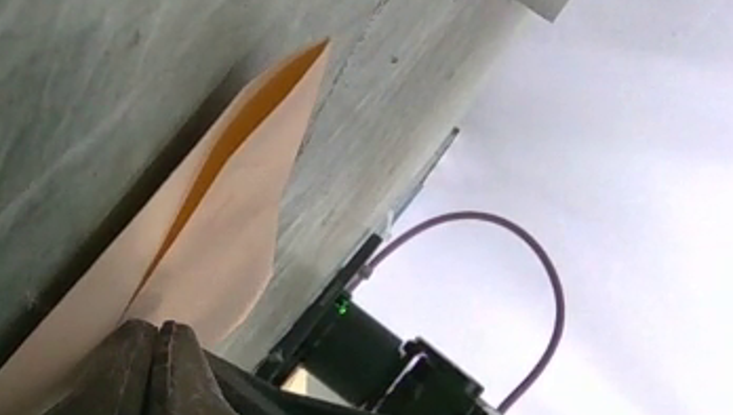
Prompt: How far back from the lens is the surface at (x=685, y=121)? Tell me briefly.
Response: 32.5 in.

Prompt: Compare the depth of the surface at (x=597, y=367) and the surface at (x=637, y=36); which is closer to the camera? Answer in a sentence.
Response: It's the surface at (x=637, y=36).

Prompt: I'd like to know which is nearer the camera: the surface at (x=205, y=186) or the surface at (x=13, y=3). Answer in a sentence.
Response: It's the surface at (x=13, y=3).

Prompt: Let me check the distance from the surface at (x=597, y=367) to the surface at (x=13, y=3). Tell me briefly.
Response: Roughly 37.8 in in a straight line.

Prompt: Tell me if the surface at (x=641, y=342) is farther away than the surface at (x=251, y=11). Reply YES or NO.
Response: YES

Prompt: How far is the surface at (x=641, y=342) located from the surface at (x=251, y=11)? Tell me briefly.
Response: Roughly 35.0 in.

